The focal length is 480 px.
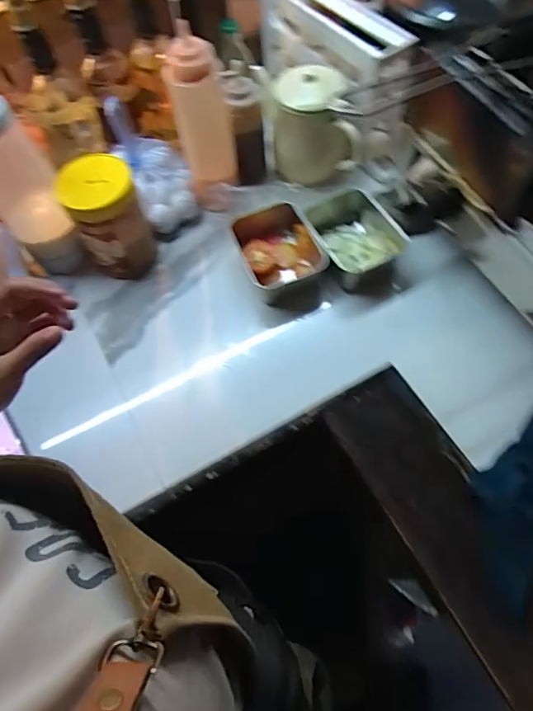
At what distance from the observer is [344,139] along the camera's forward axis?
703 millimetres

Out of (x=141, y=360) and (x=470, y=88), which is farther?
(x=141, y=360)

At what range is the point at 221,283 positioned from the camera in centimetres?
68.8

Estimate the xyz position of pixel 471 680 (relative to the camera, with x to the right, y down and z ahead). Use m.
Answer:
(0.310, 0.490, 0.725)

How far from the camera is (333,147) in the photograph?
0.715 meters

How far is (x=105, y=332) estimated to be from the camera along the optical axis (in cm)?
67.7

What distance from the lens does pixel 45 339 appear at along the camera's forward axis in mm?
354

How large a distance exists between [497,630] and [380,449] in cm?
20.4

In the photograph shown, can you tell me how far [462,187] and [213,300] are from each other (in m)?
0.348

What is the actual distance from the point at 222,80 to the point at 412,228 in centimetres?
33.9

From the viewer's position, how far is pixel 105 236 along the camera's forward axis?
635mm

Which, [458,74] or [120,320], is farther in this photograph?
[120,320]

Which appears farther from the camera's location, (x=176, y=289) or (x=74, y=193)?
(x=176, y=289)

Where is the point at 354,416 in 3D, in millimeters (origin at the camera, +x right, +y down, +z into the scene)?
(108, 75, 590)

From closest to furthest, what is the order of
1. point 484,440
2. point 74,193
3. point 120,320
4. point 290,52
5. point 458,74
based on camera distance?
point 458,74
point 484,440
point 74,193
point 120,320
point 290,52

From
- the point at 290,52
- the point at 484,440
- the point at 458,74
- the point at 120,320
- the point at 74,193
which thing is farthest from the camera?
the point at 290,52

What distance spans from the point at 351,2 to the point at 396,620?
983 mm

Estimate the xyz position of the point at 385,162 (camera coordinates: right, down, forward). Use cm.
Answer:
(19.5, -31.5, 78.6)

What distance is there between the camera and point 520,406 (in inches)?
22.43

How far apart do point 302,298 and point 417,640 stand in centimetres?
59.0

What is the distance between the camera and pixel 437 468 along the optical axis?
1.766 ft

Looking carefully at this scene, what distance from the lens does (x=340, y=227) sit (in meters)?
0.725

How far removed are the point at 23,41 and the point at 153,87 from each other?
17.6 cm
